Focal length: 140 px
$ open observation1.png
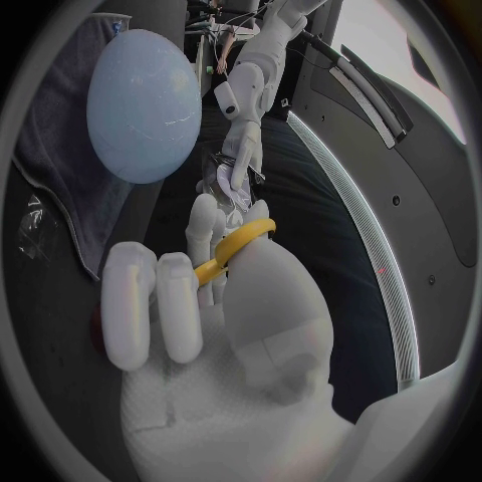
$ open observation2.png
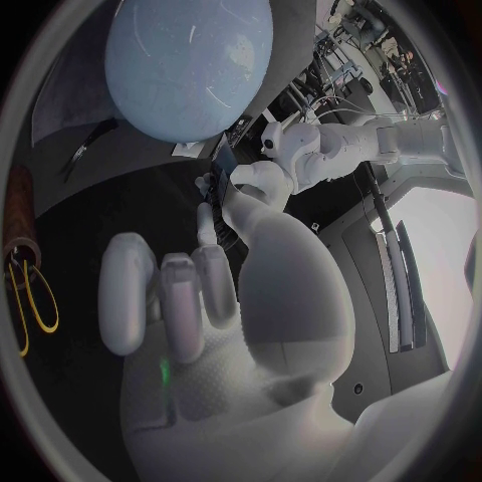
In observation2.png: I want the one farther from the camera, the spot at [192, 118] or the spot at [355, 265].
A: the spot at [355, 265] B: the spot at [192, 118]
A: the spot at [355, 265]

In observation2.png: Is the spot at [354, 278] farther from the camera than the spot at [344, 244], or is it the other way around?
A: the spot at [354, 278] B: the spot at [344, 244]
B: the spot at [344, 244]

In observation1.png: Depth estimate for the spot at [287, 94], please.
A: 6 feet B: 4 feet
A: 6 feet

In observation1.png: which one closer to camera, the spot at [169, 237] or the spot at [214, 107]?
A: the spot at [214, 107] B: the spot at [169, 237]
B: the spot at [169, 237]

